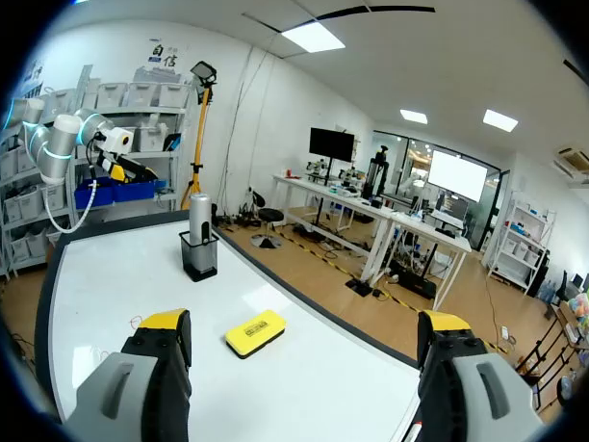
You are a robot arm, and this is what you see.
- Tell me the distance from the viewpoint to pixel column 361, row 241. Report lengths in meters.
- About 3.030 m
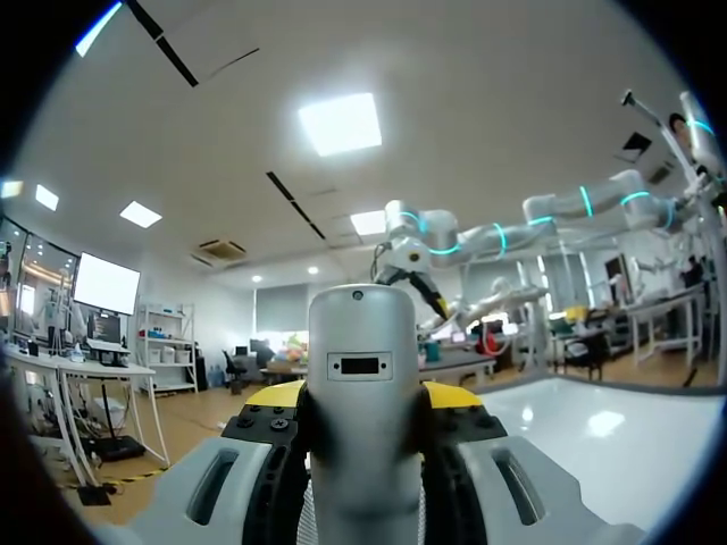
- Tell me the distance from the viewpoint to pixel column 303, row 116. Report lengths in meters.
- About 1.506 m
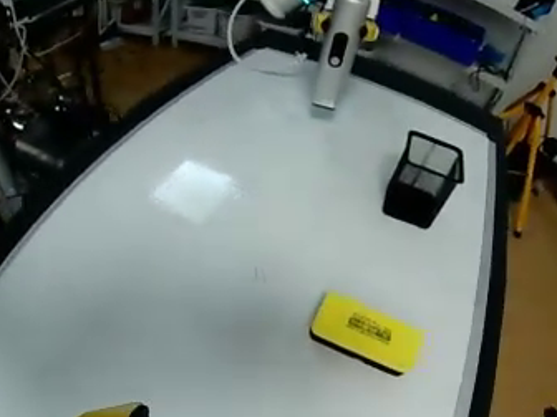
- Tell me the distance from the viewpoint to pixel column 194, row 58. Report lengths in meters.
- About 2.452 m
